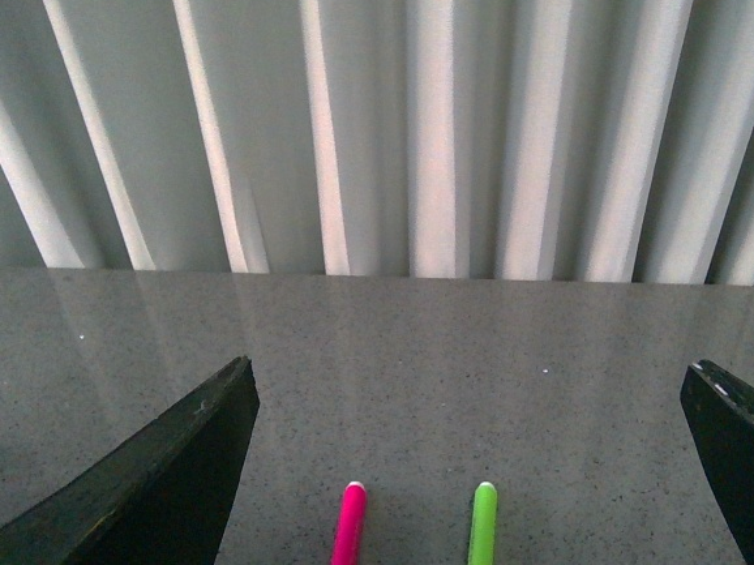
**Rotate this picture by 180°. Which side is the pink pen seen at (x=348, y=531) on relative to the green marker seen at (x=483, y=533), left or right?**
right

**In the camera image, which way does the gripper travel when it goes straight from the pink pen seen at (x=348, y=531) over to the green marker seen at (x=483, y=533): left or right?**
right

